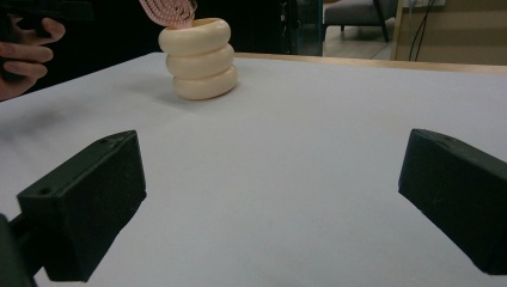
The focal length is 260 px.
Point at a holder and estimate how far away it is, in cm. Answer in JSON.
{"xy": [199, 57], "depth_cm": 35.2}
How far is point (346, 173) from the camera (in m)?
0.211
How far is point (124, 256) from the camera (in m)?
0.174
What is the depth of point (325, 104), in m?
0.320
